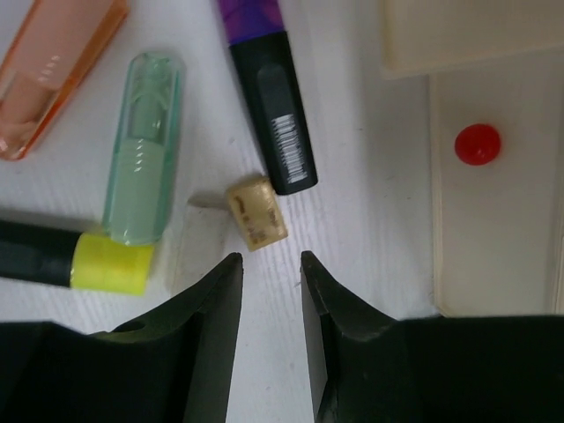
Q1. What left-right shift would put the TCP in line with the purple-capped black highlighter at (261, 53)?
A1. Roughly 0.4 centimetres to the left.

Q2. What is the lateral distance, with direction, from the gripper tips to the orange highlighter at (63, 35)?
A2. My estimate is 7.9 centimetres to the left.

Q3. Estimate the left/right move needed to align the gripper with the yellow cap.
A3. Should be 7.6 centimetres to the left.

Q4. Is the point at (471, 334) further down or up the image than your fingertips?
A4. The point at (471, 334) is further down in the image.

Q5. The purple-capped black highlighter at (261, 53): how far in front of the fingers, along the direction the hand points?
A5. Approximately 6.7 centimetres.

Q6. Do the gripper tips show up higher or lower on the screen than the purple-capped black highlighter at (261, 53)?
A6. The gripper tips are lower in the shot.

